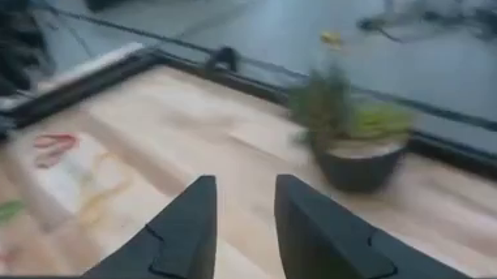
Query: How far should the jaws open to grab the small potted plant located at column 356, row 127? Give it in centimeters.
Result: 8.3 centimeters.
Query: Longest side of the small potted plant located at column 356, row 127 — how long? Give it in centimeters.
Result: 12.7 centimeters.
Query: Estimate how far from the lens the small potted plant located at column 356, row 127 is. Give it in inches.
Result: 15.9 inches.
